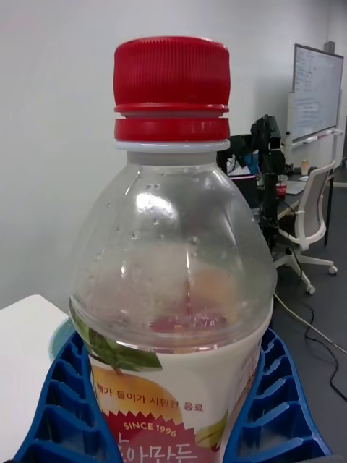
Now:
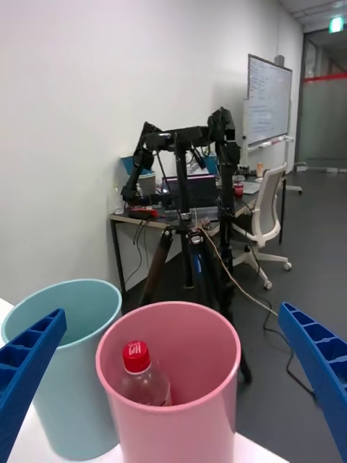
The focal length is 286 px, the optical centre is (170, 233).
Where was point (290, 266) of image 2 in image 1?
[335, 270]
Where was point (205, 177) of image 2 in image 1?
[246, 178]
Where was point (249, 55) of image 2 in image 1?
[296, 45]
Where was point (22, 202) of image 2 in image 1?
[67, 204]
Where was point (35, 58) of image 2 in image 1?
[80, 65]
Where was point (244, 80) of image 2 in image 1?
[289, 72]
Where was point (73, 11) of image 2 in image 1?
[115, 17]
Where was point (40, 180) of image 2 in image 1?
[83, 183]
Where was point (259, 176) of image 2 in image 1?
[303, 174]
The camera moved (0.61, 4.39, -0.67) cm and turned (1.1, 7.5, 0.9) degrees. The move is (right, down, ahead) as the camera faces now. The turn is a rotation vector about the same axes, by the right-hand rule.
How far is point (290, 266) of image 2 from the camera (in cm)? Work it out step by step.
Same point in image 1: (335, 270)
Lens distortion: small
Corrected for the turn = (335, 270) rotated by (-1.1, -7.5, -0.9) degrees = (289, 271)
Shift in y = 271 - 266 = 5 px, too small to triangulate
Depth ~ 246.8 cm
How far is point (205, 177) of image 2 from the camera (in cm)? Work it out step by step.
Same point in image 1: (246, 178)
Lens distortion: small
Corrected for the turn = (246, 178) rotated by (-1.1, -7.5, -0.9) degrees = (206, 184)
Shift in y = 184 - 177 = 7 px, too small to triangulate
Depth ~ 188.7 cm
